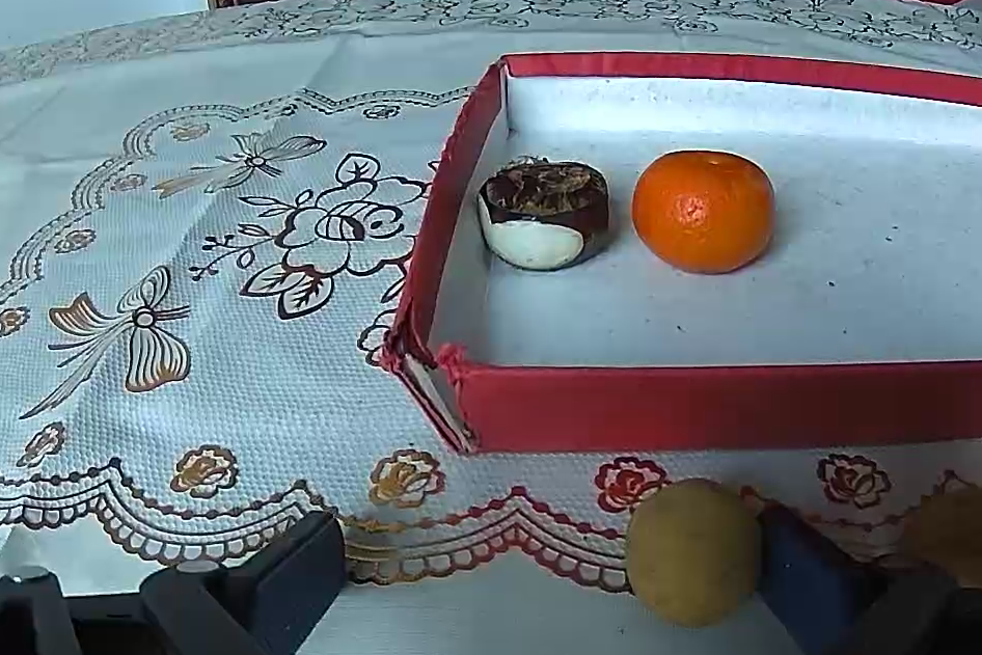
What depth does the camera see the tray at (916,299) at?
23.0 centimetres, roughly.
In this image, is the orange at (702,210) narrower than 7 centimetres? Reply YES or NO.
YES
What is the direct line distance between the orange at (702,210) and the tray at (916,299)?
My estimate is 7.7 centimetres.
